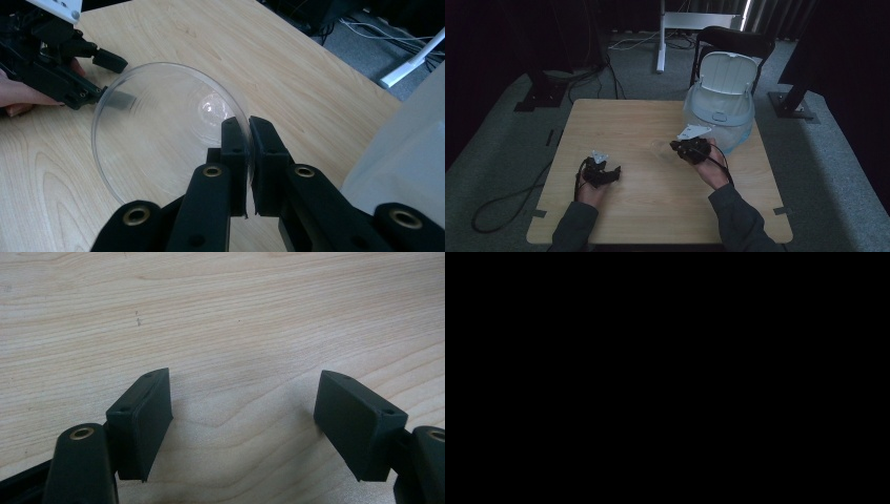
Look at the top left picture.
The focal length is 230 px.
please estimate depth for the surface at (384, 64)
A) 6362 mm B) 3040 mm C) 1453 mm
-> C
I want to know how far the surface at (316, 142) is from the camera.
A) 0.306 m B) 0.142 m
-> A
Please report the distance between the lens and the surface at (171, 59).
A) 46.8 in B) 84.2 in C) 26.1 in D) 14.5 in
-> D
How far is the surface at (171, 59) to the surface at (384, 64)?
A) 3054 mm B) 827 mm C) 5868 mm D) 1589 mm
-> D
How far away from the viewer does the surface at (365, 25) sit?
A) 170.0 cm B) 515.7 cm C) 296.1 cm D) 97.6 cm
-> A
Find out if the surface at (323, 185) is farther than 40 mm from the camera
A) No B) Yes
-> B
